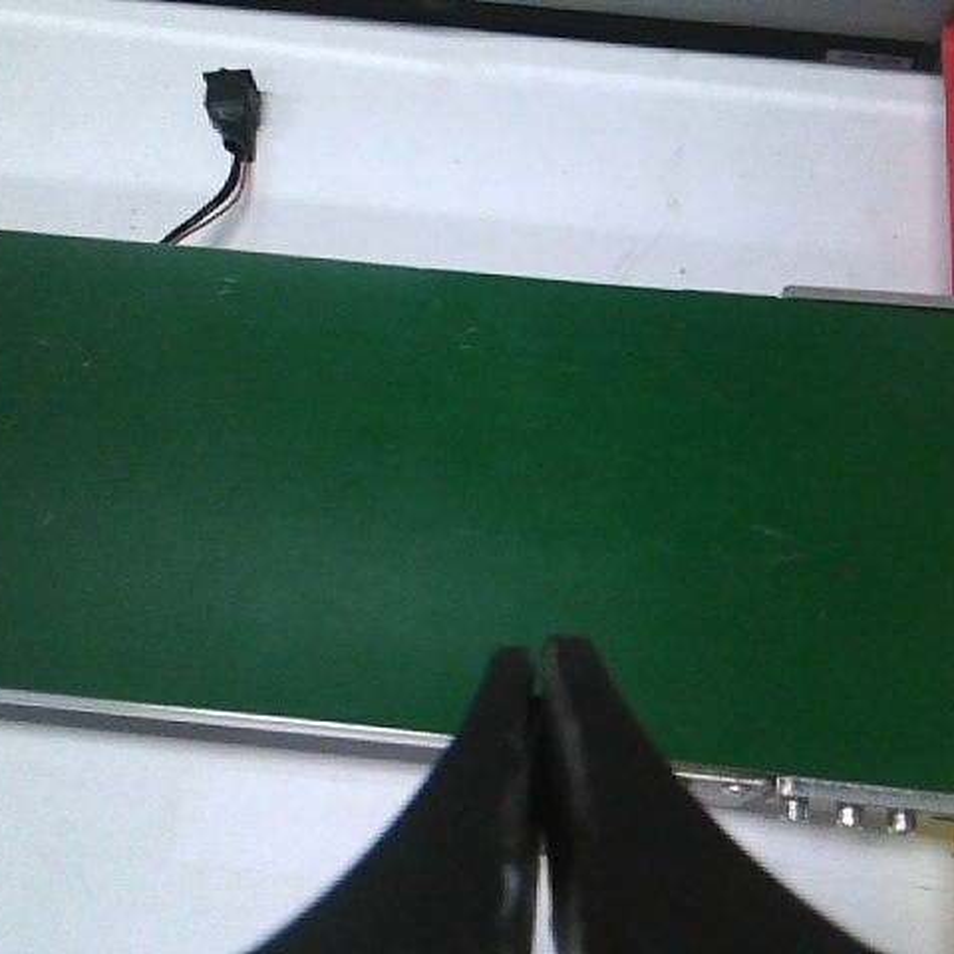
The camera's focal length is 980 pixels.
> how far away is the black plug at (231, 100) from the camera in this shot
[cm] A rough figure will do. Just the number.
42
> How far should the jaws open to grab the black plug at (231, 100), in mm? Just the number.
20
